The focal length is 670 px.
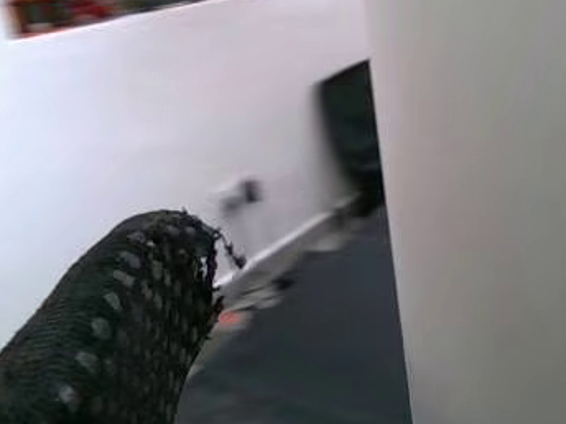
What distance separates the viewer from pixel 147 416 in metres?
0.073

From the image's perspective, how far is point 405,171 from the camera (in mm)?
63

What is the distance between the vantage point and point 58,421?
0.060m

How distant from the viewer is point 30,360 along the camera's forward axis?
64 millimetres

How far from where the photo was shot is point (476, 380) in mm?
65

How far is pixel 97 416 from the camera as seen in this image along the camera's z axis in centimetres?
6.4

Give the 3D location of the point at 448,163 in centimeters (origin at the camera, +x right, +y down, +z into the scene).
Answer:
(1.5, -0.4, 5.9)

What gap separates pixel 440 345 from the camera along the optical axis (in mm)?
68

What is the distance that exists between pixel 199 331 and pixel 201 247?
0.012 m

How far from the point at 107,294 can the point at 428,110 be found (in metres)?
0.039

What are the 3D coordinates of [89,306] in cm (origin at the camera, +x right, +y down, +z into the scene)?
(-2.0, 1.0, 7.0)

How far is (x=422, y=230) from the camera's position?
0.064 m

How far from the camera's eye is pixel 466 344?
0.065 m

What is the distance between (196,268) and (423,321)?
34 mm

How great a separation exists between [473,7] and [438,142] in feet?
0.040

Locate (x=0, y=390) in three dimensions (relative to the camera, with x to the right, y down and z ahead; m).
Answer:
(-0.025, 0.016, 0.061)
